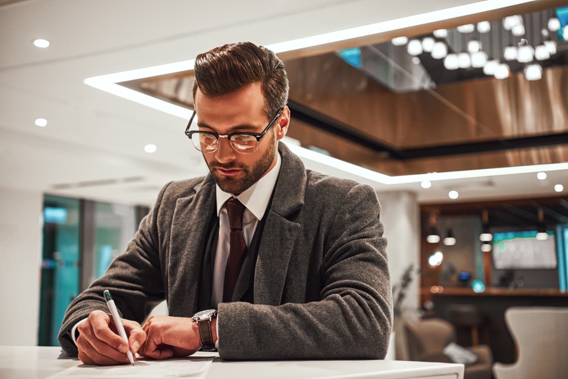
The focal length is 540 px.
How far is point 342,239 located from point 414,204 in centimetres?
1004

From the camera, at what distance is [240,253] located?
119 centimetres

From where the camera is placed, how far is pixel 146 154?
7172mm

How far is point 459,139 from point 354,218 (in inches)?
266

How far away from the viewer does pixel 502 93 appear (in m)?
5.97

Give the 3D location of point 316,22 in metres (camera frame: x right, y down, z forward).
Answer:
(0.20, -1.01, 3.26)

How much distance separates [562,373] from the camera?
5.46 m

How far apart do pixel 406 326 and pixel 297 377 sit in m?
6.92

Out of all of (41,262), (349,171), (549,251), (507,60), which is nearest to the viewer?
(507,60)

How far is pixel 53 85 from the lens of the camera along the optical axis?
4473 millimetres

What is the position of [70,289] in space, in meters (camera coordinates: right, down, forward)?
(-4.19, 1.97, 10.57)

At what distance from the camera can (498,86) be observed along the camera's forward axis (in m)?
5.89

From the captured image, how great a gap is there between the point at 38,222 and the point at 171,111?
5.68 m

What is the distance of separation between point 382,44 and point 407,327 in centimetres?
392

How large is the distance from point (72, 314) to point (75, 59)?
318cm

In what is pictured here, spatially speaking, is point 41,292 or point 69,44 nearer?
point 69,44

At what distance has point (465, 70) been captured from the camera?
576 centimetres

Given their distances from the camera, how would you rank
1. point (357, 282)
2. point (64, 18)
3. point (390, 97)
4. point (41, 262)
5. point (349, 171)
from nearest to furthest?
1. point (357, 282)
2. point (64, 18)
3. point (390, 97)
4. point (349, 171)
5. point (41, 262)

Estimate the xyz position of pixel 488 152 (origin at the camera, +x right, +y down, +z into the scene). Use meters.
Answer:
(3.01, -0.55, 7.91)

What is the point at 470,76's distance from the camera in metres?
5.89

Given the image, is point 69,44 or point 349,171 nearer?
point 69,44

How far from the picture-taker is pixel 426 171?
8781 mm

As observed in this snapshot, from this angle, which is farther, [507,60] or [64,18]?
[507,60]
